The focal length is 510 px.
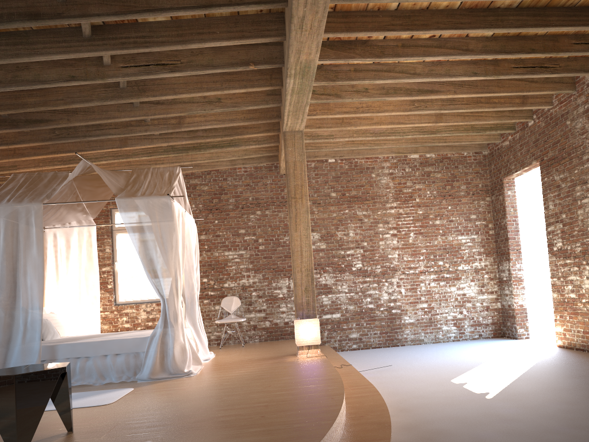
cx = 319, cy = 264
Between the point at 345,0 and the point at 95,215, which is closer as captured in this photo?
the point at 345,0

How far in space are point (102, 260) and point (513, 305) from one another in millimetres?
7632

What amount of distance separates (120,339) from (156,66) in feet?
10.1

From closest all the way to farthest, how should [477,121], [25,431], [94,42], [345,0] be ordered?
[25,431]
[345,0]
[94,42]
[477,121]

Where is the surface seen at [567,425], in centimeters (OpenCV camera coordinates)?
(189, 122, 386)

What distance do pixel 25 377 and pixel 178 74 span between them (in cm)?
364

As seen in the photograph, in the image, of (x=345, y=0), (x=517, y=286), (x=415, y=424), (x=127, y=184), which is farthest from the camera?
(x=517, y=286)

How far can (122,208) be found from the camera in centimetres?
593

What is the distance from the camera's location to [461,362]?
7205 mm

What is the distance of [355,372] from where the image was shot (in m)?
6.17

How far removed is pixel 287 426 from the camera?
327cm

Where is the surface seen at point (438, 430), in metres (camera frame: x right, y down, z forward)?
(0.94, 1.30, 3.99)

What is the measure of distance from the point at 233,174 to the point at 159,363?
15.7 ft

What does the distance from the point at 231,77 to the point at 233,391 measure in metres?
3.71

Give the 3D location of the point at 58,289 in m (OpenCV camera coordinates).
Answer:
(-3.90, 0.37, 7.59)

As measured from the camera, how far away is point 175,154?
8.31 meters

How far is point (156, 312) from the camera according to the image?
9321 mm

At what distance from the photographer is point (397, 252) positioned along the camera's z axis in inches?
386

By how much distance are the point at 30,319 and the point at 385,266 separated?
6.11 meters

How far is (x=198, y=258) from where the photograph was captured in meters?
7.64

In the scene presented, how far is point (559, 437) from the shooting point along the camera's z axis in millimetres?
3591

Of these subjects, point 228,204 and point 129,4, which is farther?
point 228,204

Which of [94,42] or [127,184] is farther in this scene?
[127,184]
